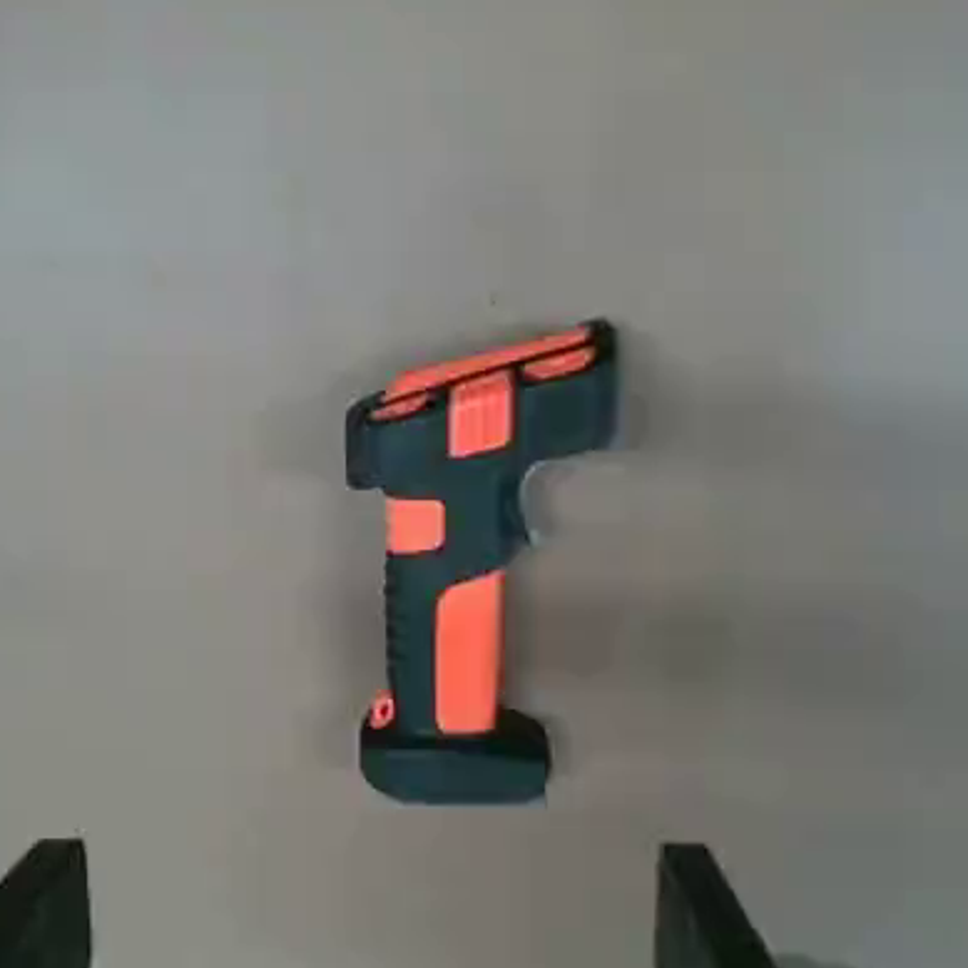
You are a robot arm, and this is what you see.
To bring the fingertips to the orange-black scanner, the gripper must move 2 centimeters to the right, 2 centimeters up and 20 centimeters forward.
